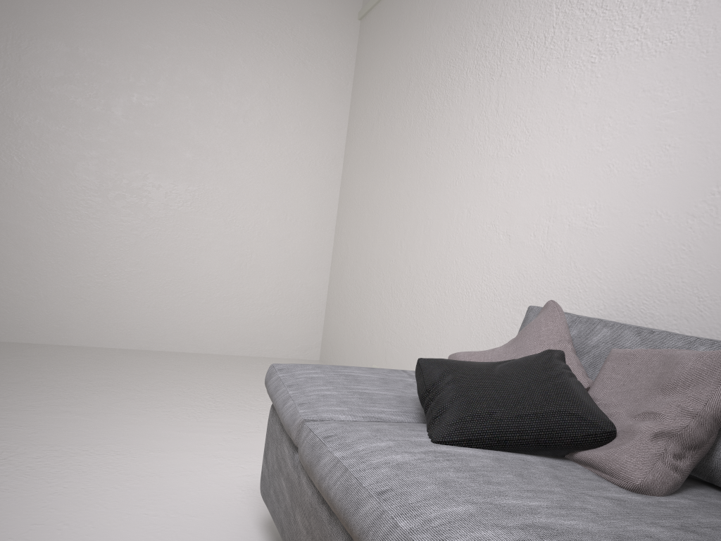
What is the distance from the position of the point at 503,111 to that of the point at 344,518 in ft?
7.68

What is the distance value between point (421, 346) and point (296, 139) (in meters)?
2.40

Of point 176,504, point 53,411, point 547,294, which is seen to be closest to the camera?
point 176,504

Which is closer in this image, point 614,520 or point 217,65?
point 614,520

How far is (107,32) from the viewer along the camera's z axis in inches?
181

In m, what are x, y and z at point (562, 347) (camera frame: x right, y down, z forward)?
(0.49, 0.21, 1.72)

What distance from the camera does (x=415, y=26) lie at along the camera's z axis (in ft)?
13.7

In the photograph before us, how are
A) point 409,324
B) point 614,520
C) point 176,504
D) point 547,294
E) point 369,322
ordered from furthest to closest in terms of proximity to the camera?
point 369,322 → point 409,324 → point 547,294 → point 176,504 → point 614,520

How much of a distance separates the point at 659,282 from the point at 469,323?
1.19m

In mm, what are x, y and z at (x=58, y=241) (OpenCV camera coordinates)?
(-2376, -212, 4536)

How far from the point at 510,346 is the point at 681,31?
3.90 feet

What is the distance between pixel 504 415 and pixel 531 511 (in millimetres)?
361

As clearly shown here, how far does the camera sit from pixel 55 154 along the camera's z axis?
450 cm

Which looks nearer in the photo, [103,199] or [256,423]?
[256,423]

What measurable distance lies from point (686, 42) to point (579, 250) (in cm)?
79

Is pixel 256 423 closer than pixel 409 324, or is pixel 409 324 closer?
pixel 256 423

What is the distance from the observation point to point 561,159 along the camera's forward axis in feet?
8.37

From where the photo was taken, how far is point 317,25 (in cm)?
518

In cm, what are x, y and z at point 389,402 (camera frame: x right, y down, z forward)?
(1, 36, 169)

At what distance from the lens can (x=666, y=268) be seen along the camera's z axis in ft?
6.53

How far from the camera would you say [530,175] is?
108 inches

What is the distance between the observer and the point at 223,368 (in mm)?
4411

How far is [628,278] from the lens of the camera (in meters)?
2.14
